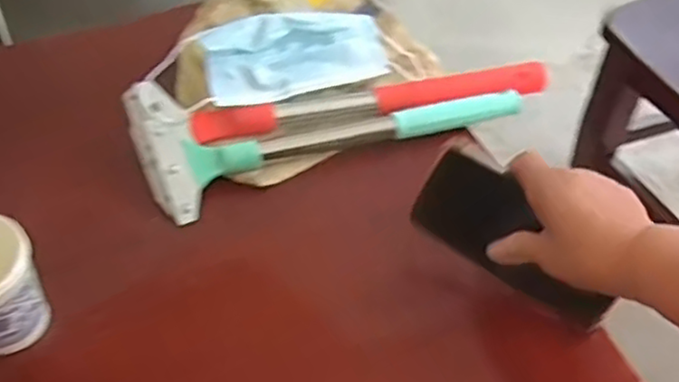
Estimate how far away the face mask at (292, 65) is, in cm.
64.2
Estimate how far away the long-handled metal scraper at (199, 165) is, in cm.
63.4
